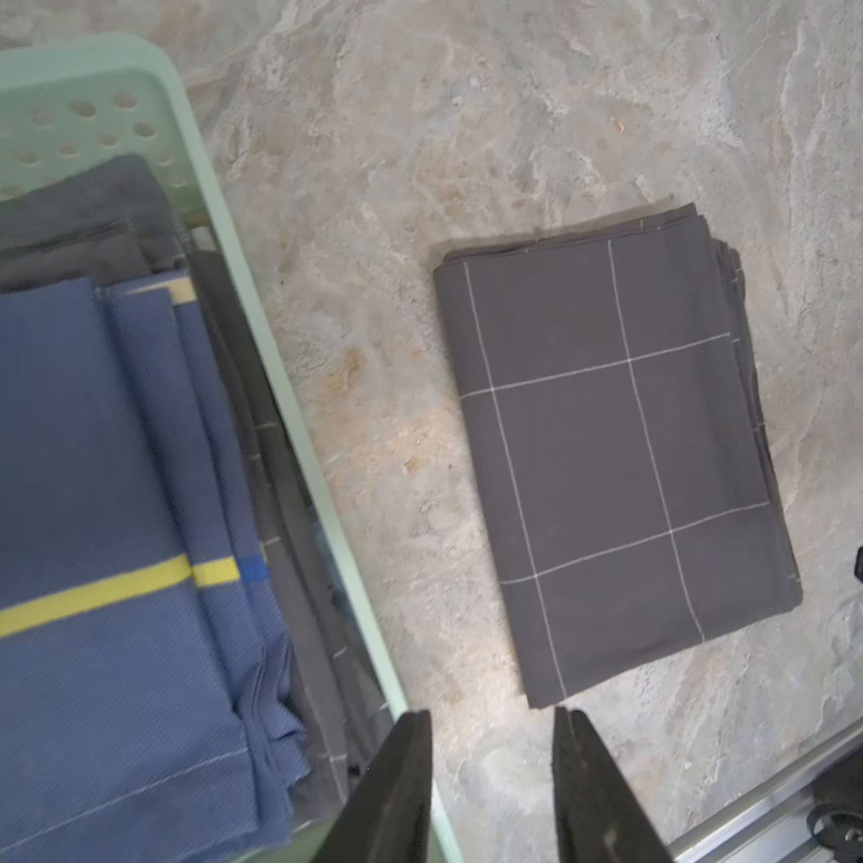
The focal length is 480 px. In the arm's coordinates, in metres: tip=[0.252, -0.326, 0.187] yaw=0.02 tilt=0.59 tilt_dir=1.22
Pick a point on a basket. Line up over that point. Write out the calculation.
Basket: at (13, 74)
Spot straight below the gripper: (430, 567)
Gap right in the picture ≈ -0.147 m
Gap up in the picture ≈ 0.173 m
Picture right, in the arm's axes = (cos(yaw), sin(yaw)) = (cos(0.02), sin(0.02)) = (1.000, 0.020)
Picture up, in the arm's axes = (-sin(yaw), cos(yaw)) = (-0.020, 1.000)
Move = gap right × picture right + gap up × picture up = -0.147 × (1.000, 0.020) + 0.173 × (-0.020, 1.000) = (-0.150, 0.170) m
Goal = tip + move = (0.252, -0.326) + (-0.150, 0.170) = (0.102, -0.156) m
Distance to move = √((-0.150)² + 0.170²) = 0.227 m
Lined up before moving (within 0.02 m)? 0.227 ≥ 0.02, so no
